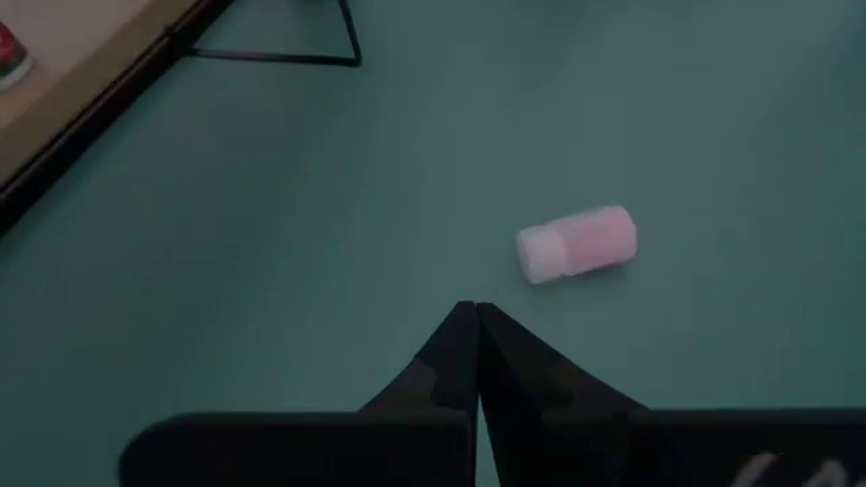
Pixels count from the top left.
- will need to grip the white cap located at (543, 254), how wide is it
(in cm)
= 2.6
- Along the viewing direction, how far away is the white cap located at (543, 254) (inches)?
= 9.5
